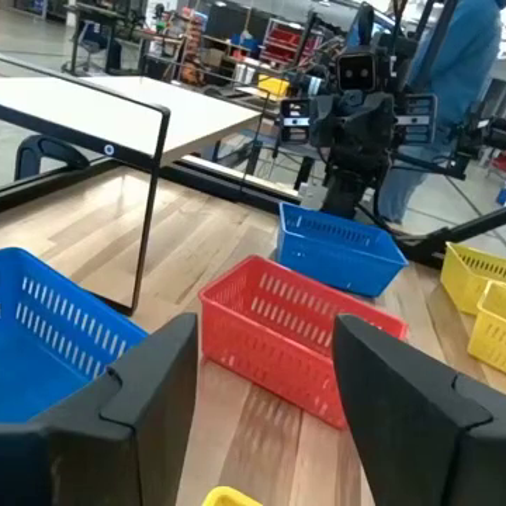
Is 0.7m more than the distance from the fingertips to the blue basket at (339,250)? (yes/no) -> Yes.
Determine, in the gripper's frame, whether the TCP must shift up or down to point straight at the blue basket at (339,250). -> down
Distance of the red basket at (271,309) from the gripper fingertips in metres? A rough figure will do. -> 0.33
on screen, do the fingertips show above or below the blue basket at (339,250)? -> Below.
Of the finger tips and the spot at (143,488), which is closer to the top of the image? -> The finger tips.
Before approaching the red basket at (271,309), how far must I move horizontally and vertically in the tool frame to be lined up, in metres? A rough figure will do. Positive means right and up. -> (0.03, -0.14)
